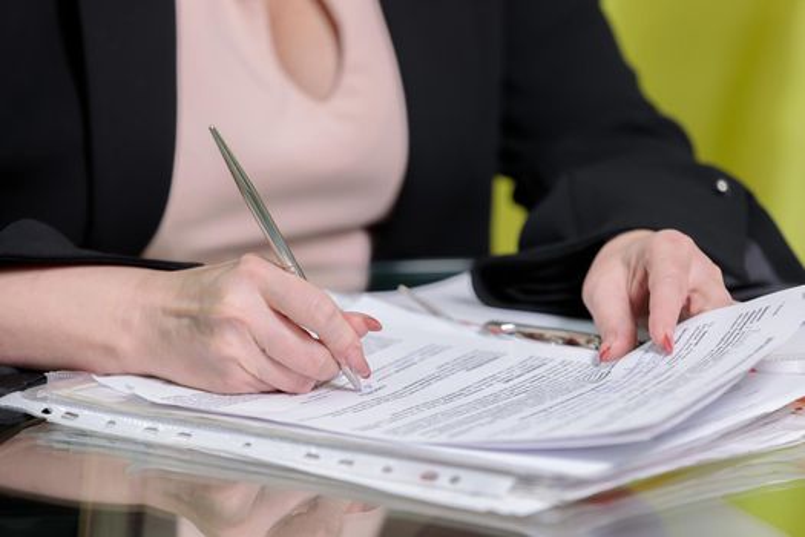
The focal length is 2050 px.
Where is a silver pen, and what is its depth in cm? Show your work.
Position in the image: (269, 226)
Edge pixels: (210, 125), (361, 388)
Size in the image = sqrt((361 - 210)^2 + (388 - 125)^2) = 303 px
Physical size ≈ 13.2 cm
Depth = focal length * physical size / size in the image = 2050 * 13.2 / 303 = 89.3 cm
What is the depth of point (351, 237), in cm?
124.5
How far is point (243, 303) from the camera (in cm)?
85.3
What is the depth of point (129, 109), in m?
1.072
